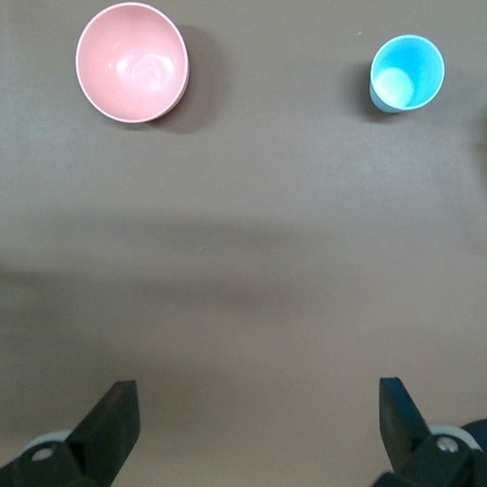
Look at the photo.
To aim the arm at the sky-blue cup seen at (x=408, y=66), jog it 0.16 metres to the right and 0.22 metres up.
